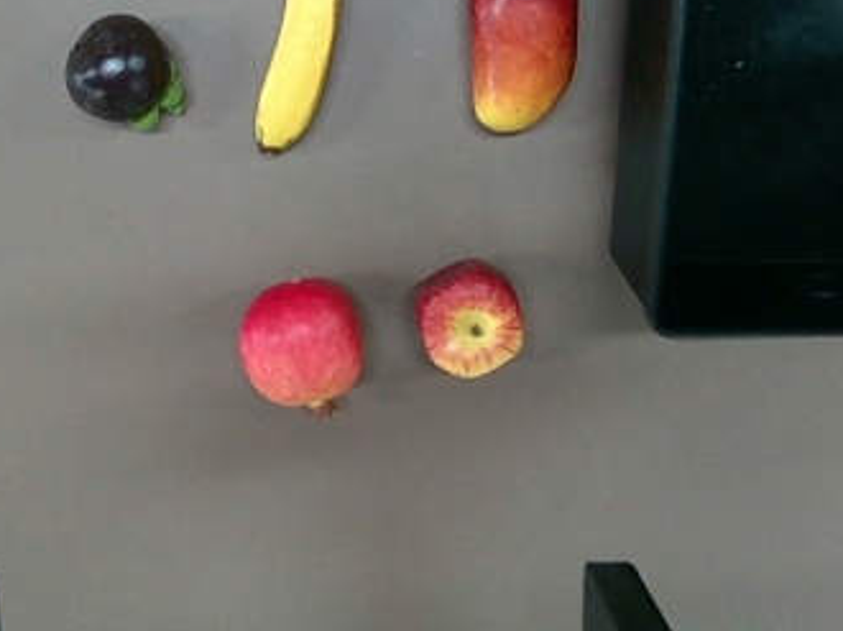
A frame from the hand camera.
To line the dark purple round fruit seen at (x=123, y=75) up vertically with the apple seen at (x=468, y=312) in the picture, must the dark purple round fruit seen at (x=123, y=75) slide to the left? no
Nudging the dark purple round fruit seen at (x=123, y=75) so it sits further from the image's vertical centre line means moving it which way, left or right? left
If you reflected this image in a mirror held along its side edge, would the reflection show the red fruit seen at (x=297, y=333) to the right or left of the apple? right
